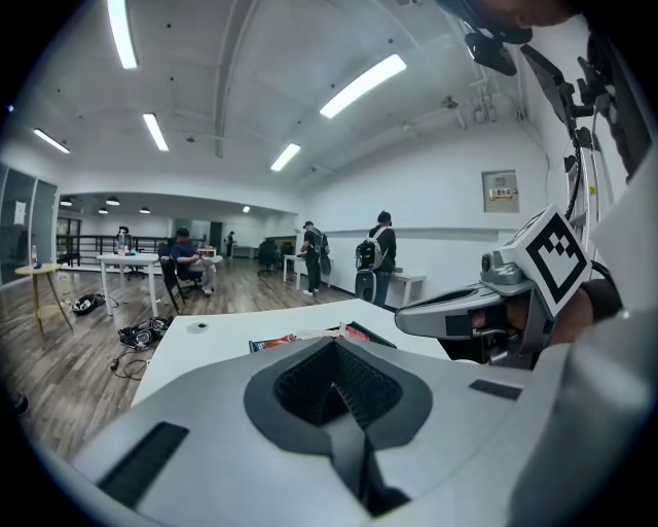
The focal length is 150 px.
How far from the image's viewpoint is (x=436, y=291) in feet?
6.683

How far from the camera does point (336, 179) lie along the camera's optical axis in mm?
3676

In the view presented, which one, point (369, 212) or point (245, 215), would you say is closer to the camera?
point (369, 212)

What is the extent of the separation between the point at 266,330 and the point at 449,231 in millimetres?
2478

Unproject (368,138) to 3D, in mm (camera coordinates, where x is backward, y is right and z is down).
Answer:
(-2557, 747, -2437)

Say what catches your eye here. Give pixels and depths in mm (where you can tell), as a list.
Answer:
- packets (280,342)
- table (409,278): 1919 mm

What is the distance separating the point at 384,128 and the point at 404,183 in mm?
1131

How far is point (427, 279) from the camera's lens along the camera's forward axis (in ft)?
7.080

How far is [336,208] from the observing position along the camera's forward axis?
368.5 centimetres

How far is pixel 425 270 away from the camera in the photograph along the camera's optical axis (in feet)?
7.163

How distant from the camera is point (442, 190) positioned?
74.56 inches

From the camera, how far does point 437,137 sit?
1806 millimetres

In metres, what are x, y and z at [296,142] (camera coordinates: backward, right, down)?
(-2.887, -0.746, -2.618)

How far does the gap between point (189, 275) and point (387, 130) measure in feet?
14.348

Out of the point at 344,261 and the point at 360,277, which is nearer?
the point at 360,277

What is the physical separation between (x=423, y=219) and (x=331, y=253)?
7.415ft

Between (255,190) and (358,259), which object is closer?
(358,259)

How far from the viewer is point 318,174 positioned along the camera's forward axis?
4.023m
